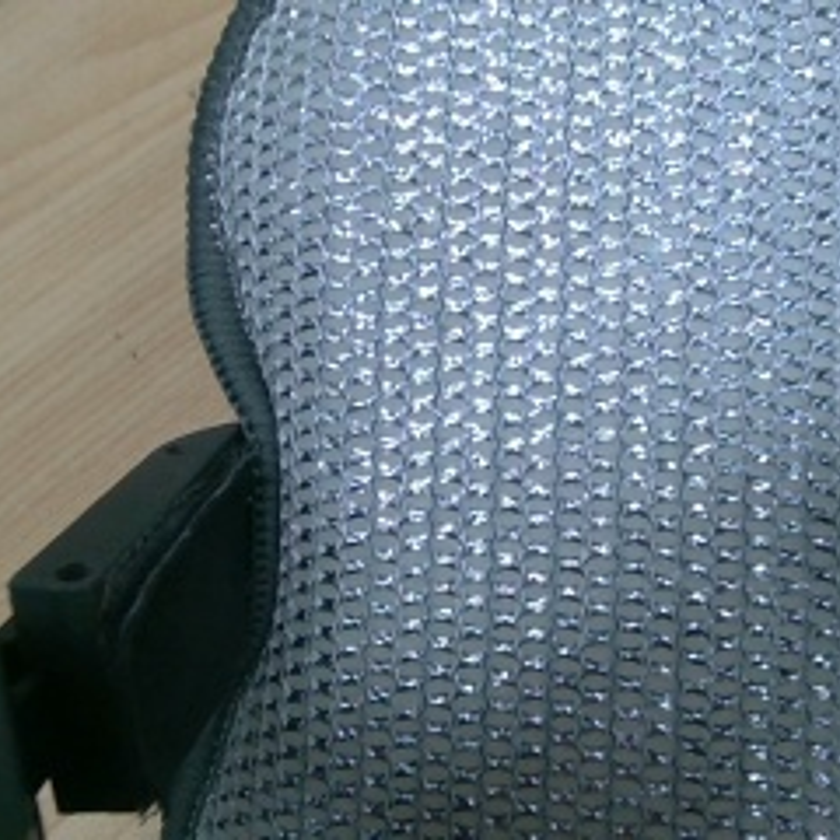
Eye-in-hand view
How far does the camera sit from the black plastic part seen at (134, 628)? ~0.071 m
